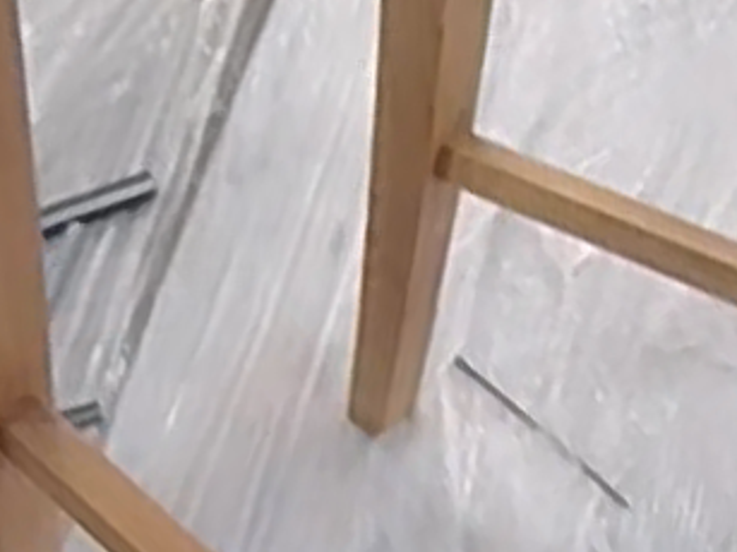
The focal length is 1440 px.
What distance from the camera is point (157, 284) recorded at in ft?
3.430

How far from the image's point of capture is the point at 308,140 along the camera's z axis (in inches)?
42.79

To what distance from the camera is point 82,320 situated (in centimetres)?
103.8

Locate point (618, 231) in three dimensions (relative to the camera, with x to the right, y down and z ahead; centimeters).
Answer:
(12.8, -2.3, 73.1)

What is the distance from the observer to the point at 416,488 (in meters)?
0.909

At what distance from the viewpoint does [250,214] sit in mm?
1061

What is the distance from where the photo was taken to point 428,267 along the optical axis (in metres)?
0.829

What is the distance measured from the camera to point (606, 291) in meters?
0.948

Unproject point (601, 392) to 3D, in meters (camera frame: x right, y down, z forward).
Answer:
(0.151, 0.075, 0.920)

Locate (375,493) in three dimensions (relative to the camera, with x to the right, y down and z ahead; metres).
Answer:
(0.005, 0.138, 0.913)

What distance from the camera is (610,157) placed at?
102.8 centimetres

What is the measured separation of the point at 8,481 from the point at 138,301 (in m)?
0.394

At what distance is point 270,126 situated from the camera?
3.606 ft

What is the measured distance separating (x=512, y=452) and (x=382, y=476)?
0.275ft

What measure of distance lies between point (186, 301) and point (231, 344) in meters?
0.055
